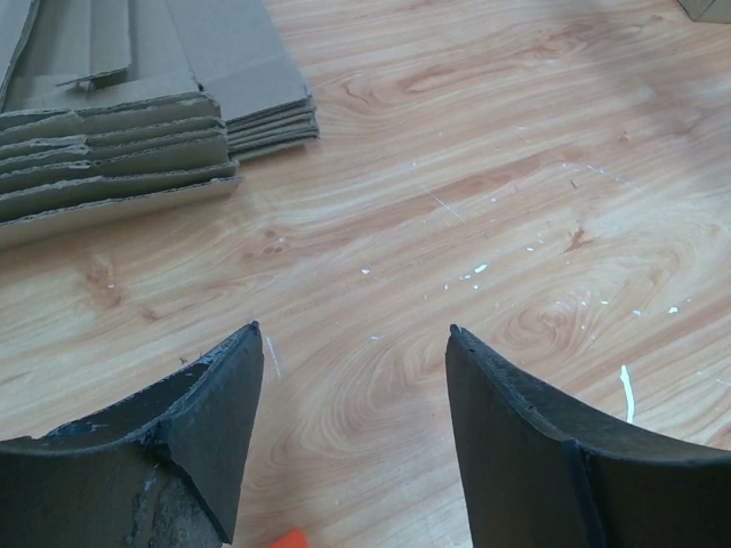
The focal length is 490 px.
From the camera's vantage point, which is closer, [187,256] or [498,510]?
[498,510]

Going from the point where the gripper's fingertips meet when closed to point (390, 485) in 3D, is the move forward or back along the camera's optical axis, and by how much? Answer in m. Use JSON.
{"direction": "forward", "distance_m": 0.081}

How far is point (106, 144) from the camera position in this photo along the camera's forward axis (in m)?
0.210

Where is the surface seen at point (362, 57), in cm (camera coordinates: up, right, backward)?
(16.0, -0.2, -36.5)

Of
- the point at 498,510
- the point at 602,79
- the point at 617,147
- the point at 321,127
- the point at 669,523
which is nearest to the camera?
the point at 669,523

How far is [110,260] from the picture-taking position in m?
0.258

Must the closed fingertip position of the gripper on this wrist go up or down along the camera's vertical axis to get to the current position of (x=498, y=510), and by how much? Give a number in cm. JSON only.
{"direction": "down", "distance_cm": 2.7}

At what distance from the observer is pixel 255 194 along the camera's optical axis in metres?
0.293

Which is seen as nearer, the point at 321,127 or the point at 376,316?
the point at 376,316

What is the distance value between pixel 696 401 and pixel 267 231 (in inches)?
10.33

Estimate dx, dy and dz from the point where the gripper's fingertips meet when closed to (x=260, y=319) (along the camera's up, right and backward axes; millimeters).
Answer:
(-5, -51, -108)

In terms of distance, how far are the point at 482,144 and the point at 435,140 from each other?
1.34 inches

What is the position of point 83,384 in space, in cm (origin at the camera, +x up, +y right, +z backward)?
(-5.2, -13.2, -22.8)

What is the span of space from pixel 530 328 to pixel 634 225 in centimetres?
12.0

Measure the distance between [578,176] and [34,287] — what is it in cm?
34.0

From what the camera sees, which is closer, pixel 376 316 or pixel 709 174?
pixel 376 316

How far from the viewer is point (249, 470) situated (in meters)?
0.223

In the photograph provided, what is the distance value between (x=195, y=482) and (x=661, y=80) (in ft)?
1.568

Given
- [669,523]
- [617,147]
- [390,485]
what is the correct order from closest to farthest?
[669,523] < [390,485] < [617,147]

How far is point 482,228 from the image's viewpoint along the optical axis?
31.0cm

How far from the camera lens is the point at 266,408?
237 mm

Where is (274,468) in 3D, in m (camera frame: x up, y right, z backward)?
(-0.089, -0.042, -0.225)

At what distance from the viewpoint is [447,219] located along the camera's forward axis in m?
0.308

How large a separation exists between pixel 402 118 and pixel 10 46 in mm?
229

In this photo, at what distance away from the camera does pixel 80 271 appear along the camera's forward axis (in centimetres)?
25.3

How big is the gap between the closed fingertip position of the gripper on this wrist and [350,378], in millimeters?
107

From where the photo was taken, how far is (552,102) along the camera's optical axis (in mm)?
379
